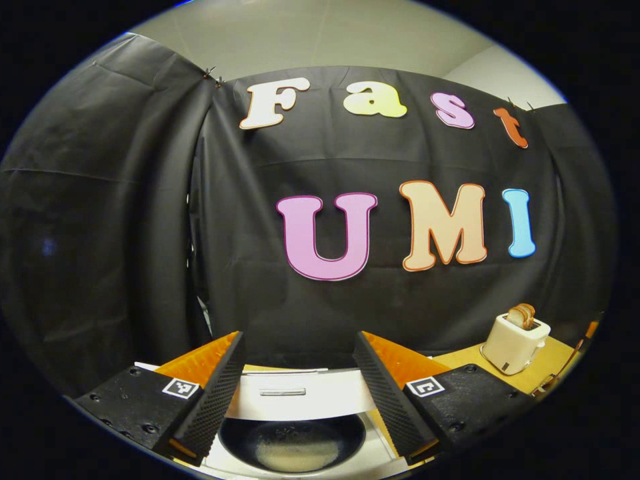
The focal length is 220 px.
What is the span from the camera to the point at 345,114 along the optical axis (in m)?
0.609

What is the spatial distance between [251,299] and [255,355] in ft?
0.787

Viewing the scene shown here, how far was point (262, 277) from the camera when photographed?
0.609m

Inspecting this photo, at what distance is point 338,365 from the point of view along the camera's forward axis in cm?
60.9

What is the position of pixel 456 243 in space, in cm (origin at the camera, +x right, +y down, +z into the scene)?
(42.8, 1.1, 56.9)

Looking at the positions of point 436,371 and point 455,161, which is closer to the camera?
point 436,371

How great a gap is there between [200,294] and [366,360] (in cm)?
65.0

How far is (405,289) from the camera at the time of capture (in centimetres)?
59.0

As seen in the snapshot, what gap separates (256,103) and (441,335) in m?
1.221

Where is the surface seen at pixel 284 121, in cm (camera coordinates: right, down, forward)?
(-11.6, -47.8, 64.2)

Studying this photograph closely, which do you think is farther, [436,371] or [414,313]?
[414,313]

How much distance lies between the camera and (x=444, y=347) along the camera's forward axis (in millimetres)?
594

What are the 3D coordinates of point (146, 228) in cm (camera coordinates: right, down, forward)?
(-45.6, -3.8, 42.6)

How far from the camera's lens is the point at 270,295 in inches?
23.99

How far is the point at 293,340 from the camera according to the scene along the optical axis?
1.950 ft

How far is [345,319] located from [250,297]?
301mm

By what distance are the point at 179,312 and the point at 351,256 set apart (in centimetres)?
54.6

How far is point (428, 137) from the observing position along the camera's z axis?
56.6cm

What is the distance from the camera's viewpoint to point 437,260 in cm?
58.2

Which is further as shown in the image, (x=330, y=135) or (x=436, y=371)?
(x=330, y=135)

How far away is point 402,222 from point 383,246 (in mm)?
98
